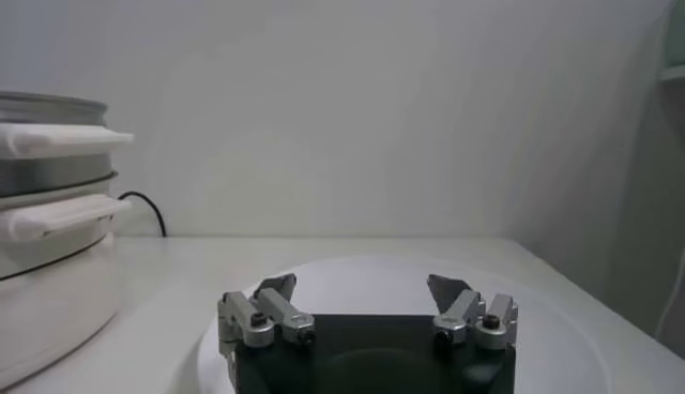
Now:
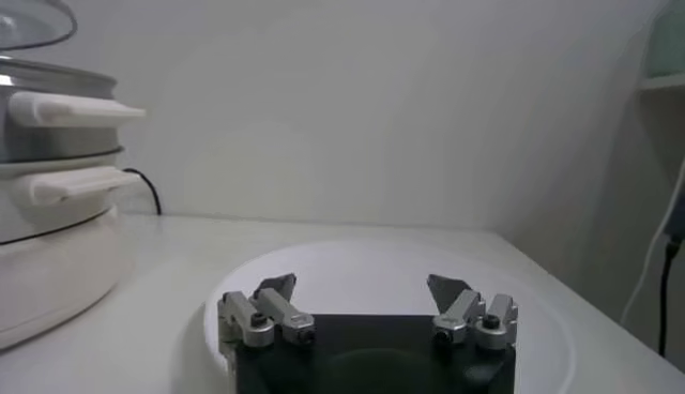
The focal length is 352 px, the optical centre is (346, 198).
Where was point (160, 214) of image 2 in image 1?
[164, 236]
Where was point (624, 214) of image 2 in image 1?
[650, 214]
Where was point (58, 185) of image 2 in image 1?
[40, 220]
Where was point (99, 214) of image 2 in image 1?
[92, 244]
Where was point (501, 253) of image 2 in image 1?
[518, 262]
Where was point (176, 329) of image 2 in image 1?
[172, 363]
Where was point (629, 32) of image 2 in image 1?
[645, 21]
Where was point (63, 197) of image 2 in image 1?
[46, 232]
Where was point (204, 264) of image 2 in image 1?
[207, 288]
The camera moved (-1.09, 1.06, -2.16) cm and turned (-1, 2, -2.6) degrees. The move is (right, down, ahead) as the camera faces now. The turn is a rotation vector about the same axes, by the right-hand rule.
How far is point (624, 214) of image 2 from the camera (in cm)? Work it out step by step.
Match in image 1: (650, 214)
Lens distortion: small
Corrected for the turn = (650, 214) rotated by (1, -2, 2.6) degrees = (628, 221)
Parallax in y = 221 - 214 = 7 px, too small to triangulate
Depth by eye ≈ 68.9 cm
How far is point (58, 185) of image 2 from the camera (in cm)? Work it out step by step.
Match in image 1: (40, 220)
Lens distortion: small
Corrected for the turn = (40, 220) rotated by (1, -2, 2.6) degrees = (17, 200)
Parallax in x = 17 - 58 = -41 px
Pixels from centre = 17 - 346 = -329 px
Depth = (focal length × move right - pixels from centre × move ahead) / parallax = (352 × (-1.09) - (-329) × (-2.16)) / (-41) = (-383.68 - 710.64) / (-41) = -1094.32 / (-41) = 26.7 cm
